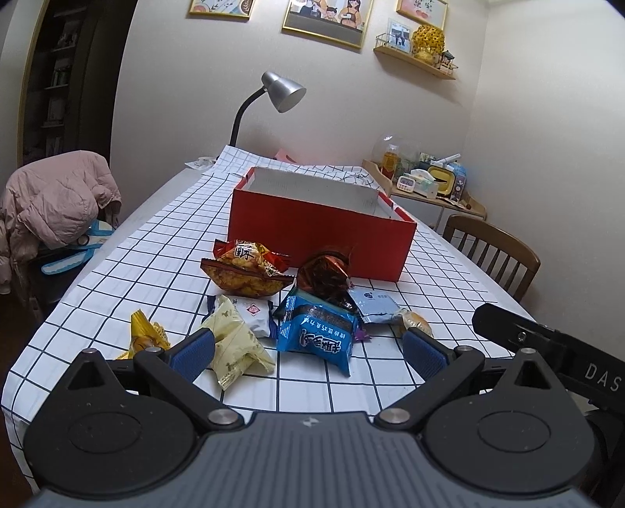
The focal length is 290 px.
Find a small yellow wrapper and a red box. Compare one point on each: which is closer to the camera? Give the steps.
Small yellow wrapper: pixel (145, 336), depth: about 20.5 cm
Red box: pixel (320, 235), depth: about 41.5 cm
Depths: 20.5 < 41.5
Answer: small yellow wrapper
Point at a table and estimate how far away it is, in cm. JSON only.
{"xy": [117, 270], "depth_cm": 33.2}
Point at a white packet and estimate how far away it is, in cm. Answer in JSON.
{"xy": [254, 315], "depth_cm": 29.4}
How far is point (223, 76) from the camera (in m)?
1.07
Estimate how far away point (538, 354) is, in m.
0.07
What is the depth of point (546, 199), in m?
0.91
